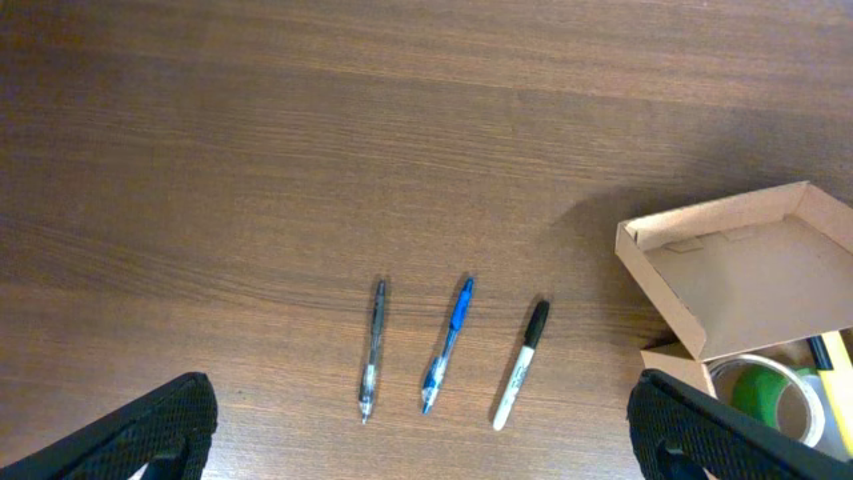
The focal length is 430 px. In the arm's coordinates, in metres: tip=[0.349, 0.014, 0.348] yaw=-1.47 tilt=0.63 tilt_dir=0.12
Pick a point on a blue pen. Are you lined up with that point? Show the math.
Blue pen: pixel (433, 379)
Spot straight below the gripper: (430, 333)
Gap right in the image ≈ 0.005 m
Gap up in the image ≈ -0.045 m
Image right, in the arm's axes = (cos(yaw), sin(yaw)) = (cos(-1.47), sin(-1.47)) = (0.101, -0.995)
Image up, in the arm's axes = (-sin(yaw), cos(yaw)) = (0.995, 0.101)
Move = gap right × image right + gap up × image up = 0.005 × (0.101, -0.995) + (-0.045) × (0.995, 0.101) = (-0.044, -0.010) m
Target = tip + move = (0.349, 0.014) + (-0.044, -0.010) = (0.305, 0.004) m
Length of the move = √((-0.044)² + (-0.010)²) = 0.045 m
Lined up (within 0.02 m)? 0.045 ≥ 0.02, so no
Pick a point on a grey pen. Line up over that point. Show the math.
Grey pen: pixel (371, 367)
Spot straight below the gripper: (430, 333)
Gap right in the image ≈ -0.060 m
Gap up in the image ≈ -0.034 m
Image right, in the arm's axes = (cos(yaw), sin(yaw)) = (cos(-1.47), sin(-1.47)) = (0.101, -0.995)
Image up, in the arm's axes = (-sin(yaw), cos(yaw)) = (0.995, 0.101)
Move = gap right × image right + gap up × image up = -0.060 × (0.101, -0.995) + (-0.034) × (0.995, 0.101) = (-0.040, 0.056) m
Target = tip + move = (0.349, 0.014) + (-0.040, 0.056) = (0.309, 0.070) m
Length of the move = √((-0.040)² + 0.056²) = 0.069 m
Lined up to begin with (within 0.02 m)? 0.069 ≥ 0.02, so no
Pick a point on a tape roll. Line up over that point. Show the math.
Tape roll: pixel (804, 391)
Spot straight below the gripper: (430, 333)
Gap right in the image ≈ 0.322 m
Gap up in the image ≈ -0.044 m
Image right, in the arm's axes = (cos(yaw), sin(yaw)) = (cos(-1.47), sin(-1.47)) = (0.101, -0.995)
Image up, in the arm's axes = (-sin(yaw), cos(yaw)) = (0.995, 0.101)
Move = gap right × image right + gap up × image up = 0.322 × (0.101, -0.995) + (-0.044) × (0.995, 0.101) = (-0.011, -0.325) m
Target = tip + move = (0.349, 0.014) + (-0.011, -0.325) = (0.338, -0.311) m
Length of the move = √((-0.011)² + (-0.325)²) = 0.325 m
Lined up to begin with (within 0.02 m)? 0.325 ≥ 0.02, so no
